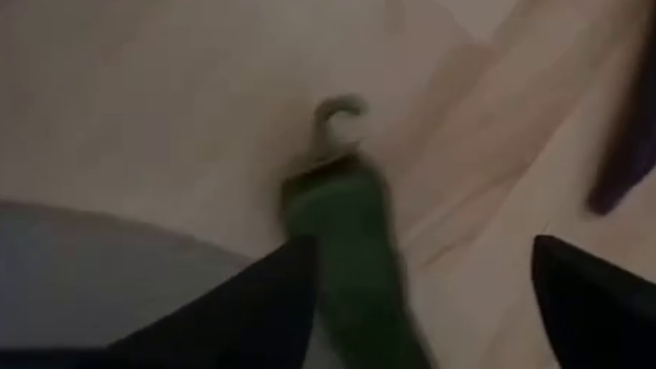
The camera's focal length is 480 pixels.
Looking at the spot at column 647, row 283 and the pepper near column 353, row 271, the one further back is the pepper near column 353, row 271.
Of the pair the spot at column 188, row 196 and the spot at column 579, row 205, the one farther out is the spot at column 579, row 205.
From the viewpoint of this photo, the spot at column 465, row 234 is 19.1 cm away.
